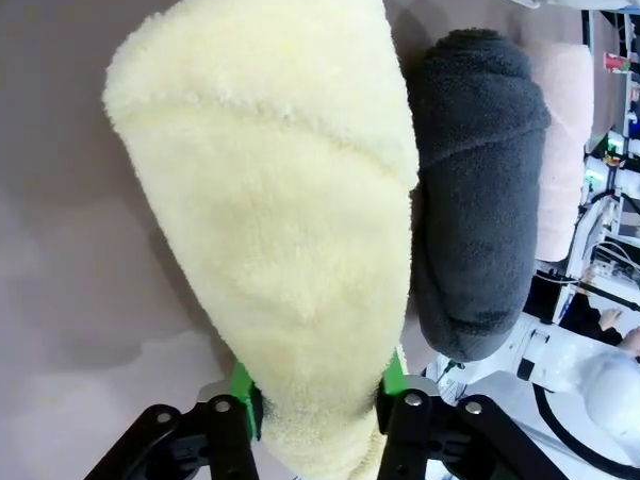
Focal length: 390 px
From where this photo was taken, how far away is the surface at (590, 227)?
166 cm
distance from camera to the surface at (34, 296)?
11 cm
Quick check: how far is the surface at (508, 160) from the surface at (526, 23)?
25 cm
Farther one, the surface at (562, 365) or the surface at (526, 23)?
the surface at (562, 365)
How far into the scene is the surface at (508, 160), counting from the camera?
17 cm
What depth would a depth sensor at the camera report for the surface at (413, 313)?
28 cm
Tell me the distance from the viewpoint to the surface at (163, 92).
7 cm
